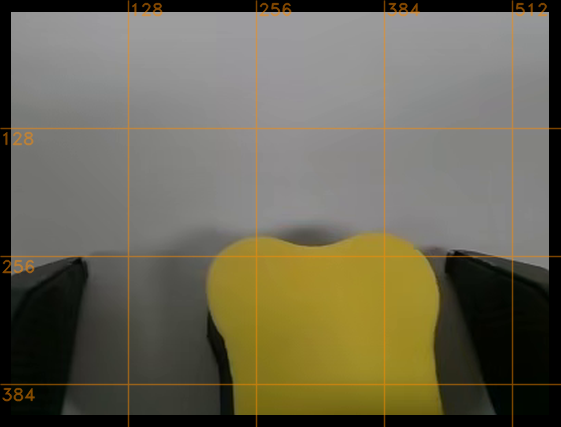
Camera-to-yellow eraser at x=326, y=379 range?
Approximately 8.0 cm.

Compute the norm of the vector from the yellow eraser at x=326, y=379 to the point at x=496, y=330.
Approximately 3.1 cm.

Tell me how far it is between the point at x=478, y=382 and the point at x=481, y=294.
Approximately 1.9 cm.

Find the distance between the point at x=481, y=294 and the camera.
Approximately 9.5 cm.

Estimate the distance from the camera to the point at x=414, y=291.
Approximately 8.9 cm.

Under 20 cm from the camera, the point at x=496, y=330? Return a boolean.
True

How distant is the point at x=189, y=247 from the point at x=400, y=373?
Approximately 4.4 cm.

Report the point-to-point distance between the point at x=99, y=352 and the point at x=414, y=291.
Approximately 5.5 cm.

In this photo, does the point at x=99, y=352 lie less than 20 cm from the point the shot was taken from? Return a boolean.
True

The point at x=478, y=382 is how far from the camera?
Approximately 10.3 cm.

